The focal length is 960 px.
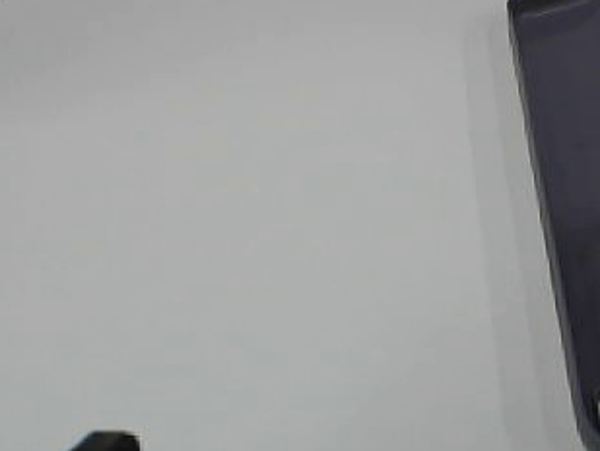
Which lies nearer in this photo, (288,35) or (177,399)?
(177,399)

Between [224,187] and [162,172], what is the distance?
0.126ft

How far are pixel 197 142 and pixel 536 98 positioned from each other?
0.193 metres

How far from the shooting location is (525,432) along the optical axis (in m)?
0.395

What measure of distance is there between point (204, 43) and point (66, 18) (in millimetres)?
100

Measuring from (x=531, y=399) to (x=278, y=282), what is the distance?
5.32 inches

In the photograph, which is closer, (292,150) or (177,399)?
(177,399)

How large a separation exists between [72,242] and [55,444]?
119 millimetres

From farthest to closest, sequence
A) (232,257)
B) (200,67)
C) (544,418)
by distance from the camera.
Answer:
1. (200,67)
2. (232,257)
3. (544,418)

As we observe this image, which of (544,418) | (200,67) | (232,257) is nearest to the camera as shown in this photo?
(544,418)

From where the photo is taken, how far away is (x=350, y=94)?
21.92 inches

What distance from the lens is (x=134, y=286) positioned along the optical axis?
0.479 meters

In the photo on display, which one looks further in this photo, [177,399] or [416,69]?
[416,69]

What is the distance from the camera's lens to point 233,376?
435mm

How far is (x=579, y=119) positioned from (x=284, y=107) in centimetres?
16.7

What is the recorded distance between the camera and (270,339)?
1.464ft

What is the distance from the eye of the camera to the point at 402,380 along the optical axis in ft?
1.383

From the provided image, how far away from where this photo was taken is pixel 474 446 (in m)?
0.394

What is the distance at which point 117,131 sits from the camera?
1.836 feet

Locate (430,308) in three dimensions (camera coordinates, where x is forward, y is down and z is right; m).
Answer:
(0.447, 0.039, 0.061)

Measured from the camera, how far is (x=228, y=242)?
19.33 inches

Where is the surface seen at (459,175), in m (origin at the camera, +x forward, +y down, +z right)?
(0.503, -0.026, 0.084)

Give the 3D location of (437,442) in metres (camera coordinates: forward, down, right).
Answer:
(0.397, 0.091, 0.058)
